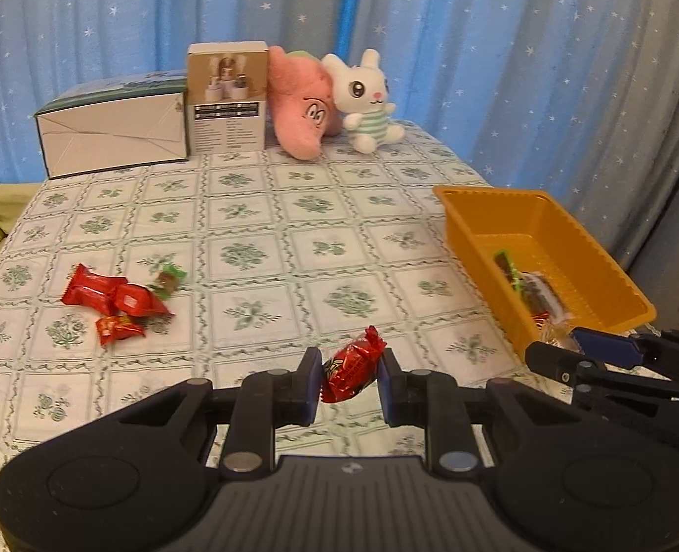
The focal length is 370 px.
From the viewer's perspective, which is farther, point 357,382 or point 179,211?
point 179,211

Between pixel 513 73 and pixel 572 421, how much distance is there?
1.001 metres

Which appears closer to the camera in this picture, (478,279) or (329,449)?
(329,449)

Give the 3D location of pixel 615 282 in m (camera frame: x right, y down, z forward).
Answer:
(0.354, 0.012, 0.379)

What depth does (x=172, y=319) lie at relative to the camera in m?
0.336

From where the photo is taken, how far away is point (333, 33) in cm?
68.1

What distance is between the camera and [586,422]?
2.49 inches

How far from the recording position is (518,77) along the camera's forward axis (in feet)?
2.590

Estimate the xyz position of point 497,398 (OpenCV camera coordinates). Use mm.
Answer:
(39, 31, 83)

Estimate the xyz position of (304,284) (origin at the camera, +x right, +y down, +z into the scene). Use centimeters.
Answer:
(-3.8, 0.9, 39.6)

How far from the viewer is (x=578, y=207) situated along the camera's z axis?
3.528ft

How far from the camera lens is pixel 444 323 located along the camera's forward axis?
37.5 centimetres

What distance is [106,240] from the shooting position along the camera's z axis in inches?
15.73

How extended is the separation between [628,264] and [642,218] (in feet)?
0.650

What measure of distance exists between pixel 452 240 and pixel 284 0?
64.7cm

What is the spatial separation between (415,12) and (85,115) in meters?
0.698

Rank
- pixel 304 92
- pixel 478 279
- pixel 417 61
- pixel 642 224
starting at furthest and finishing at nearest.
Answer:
pixel 642 224
pixel 417 61
pixel 304 92
pixel 478 279

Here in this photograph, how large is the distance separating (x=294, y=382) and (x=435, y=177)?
1.914 ft

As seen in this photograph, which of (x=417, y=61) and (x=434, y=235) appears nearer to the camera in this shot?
(x=434, y=235)

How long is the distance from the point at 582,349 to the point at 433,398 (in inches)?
6.74

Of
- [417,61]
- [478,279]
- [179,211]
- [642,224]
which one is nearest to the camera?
[478,279]

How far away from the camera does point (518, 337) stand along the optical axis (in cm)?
33.6

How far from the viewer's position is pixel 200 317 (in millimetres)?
345
